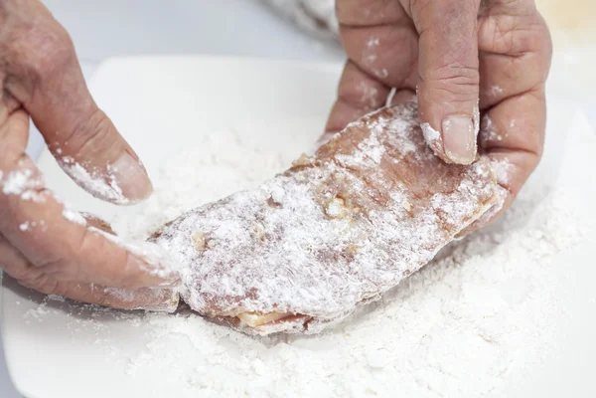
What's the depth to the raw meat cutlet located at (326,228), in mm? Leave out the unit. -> 312
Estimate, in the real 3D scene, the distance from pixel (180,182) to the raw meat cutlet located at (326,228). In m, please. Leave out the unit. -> 0.082
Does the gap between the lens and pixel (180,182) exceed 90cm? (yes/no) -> no
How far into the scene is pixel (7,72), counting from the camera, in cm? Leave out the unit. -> 27.4
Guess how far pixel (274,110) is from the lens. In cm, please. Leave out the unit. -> 41.0
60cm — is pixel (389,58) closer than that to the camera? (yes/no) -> yes
